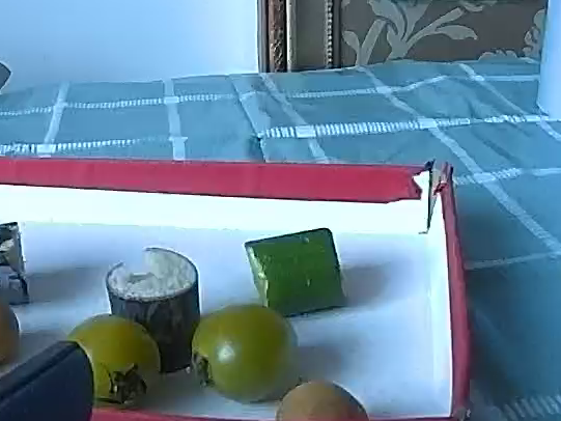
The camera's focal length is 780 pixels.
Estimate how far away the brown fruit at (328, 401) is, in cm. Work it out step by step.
Real size ≈ 2.4 cm
Opposite edges: (281, 401), (359, 401)
Size in pixels = 359 − 281 = 78 px
Distance = focal length × real size ÷ size in pixels = 780 × 2.4 ÷ 78 = 24.0 cm
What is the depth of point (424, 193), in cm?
38.0
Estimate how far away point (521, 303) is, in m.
0.333
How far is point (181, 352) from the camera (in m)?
0.273
